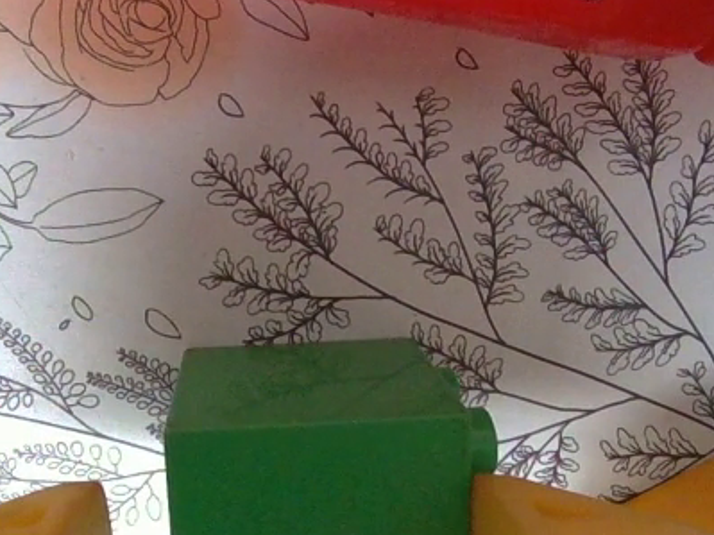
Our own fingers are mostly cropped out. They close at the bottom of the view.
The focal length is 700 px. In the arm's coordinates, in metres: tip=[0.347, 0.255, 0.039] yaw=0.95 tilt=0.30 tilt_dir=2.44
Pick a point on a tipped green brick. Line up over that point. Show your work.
Tipped green brick: pixel (321, 489)
Going straight down, the gripper lands at: (287, 512)
Error right in the image ≈ 0.004 m
Error up in the image ≈ 0.005 m
Image right, in the arm's axes = (cos(yaw), sin(yaw)) = (cos(0.95), sin(0.95)) = (0.582, 0.813)
Image up, in the arm's axes = (-sin(yaw), cos(yaw)) = (-0.813, 0.582)
Move = error right × image right + error up × image up = 0.004 × (0.582, 0.813) + 0.005 × (-0.813, 0.582) = (-0.002, 0.006) m
Target = tip + move = (0.347, 0.255) + (-0.002, 0.006) = (0.345, 0.261) m
Length of the move = √((-0.002)² + 0.006²) = 0.006 m
Lined up before moving (within 0.02 m)? 0.006 < 0.02, so yes
